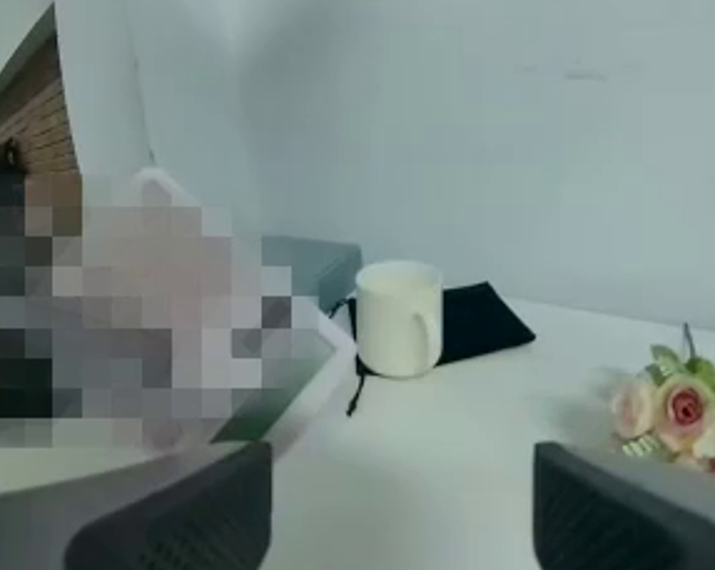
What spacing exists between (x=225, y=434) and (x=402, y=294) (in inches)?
7.22

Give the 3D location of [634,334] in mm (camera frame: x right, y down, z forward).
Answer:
(320, 63, 372)

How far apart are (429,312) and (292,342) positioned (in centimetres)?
16.4

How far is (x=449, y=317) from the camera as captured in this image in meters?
0.451

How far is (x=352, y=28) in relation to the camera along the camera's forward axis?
1.583 ft

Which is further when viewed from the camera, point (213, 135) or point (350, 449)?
point (213, 135)

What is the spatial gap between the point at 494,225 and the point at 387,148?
195 mm

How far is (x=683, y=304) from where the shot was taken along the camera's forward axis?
385 millimetres

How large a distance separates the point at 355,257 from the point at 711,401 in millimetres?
448

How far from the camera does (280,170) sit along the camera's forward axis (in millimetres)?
666

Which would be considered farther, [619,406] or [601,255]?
[601,255]

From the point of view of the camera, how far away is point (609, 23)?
0.313 m

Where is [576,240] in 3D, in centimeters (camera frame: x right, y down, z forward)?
(28.3, -5.6, 43.7)

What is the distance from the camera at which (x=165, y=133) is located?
55.3 cm

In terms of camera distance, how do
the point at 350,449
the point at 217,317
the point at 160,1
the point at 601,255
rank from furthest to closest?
1. the point at 160,1
2. the point at 601,255
3. the point at 350,449
4. the point at 217,317

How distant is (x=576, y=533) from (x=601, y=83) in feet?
1.530

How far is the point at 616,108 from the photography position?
1.151ft

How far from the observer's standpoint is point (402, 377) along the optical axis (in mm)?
368

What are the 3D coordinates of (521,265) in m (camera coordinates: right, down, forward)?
(0.227, -0.026, 0.491)

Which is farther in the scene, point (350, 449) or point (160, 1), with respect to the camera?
point (160, 1)

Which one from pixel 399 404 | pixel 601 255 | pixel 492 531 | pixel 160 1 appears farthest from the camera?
pixel 160 1

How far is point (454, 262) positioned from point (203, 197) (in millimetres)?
442

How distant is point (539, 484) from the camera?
3.44 inches
